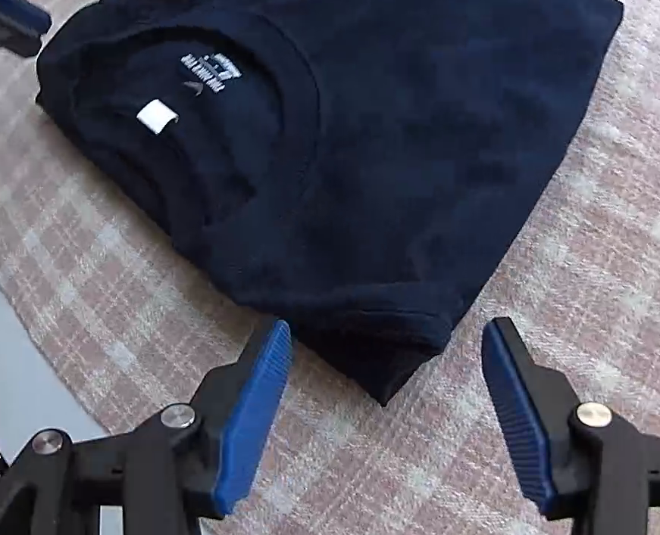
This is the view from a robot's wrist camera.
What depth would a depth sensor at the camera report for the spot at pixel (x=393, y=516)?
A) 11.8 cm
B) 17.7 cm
B)
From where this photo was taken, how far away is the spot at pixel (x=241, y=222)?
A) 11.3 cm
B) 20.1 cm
B)
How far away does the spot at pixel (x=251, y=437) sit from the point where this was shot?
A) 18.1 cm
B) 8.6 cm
B)
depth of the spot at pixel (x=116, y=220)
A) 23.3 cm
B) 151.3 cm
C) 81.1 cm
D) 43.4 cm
A)
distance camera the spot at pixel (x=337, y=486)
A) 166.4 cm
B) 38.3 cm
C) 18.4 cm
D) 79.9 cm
C)
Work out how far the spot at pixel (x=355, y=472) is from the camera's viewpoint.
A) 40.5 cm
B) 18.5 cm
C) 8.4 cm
B)
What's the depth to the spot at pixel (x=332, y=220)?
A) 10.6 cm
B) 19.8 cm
B)
